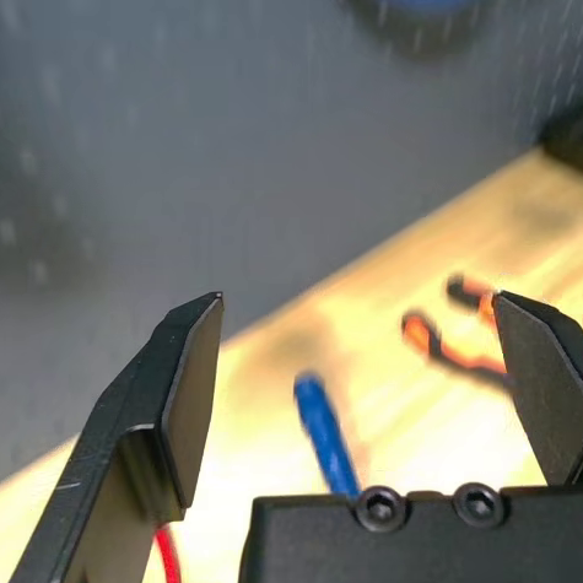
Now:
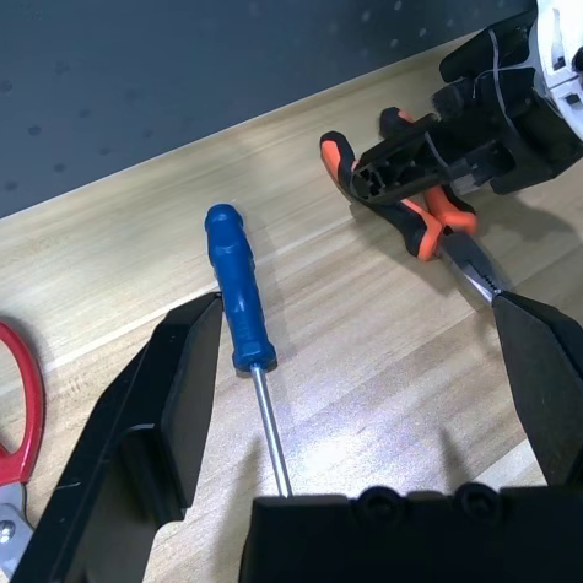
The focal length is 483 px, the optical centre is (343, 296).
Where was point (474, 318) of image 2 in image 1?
hidden
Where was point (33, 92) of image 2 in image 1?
[156, 307]
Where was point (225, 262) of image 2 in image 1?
[315, 426]
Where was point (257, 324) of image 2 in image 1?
[349, 480]
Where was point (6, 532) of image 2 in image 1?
out of view
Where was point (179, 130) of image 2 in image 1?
[262, 310]
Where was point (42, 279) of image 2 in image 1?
hidden
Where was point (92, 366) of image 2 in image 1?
[212, 535]
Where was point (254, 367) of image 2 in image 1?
hidden
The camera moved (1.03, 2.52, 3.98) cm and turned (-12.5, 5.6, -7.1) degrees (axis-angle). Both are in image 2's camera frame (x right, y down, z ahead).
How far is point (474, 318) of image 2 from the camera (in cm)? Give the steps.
Match in image 1: hidden, so can't triangulate
Depth by eye ≈ 24.0 cm
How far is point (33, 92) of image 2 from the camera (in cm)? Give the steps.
Match in image 1: (156, 307)
Lens distortion: small
Corrected for the turn = (156, 307) rotated by (12.5, -5.6, 7.1) degrees = (101, 170)
Shift in y = 170 − 92 = 78 px
Pixels from centre = 170 − 296 = -126 px
Depth = (focal length × move down − pixels from centre × move ahead) / shift = (483 × 2.52 − (-126) × 3.98) / 78 = (1217.16 − (-501.48)) / 78 = 1718.64 / 78 = 22.0 cm
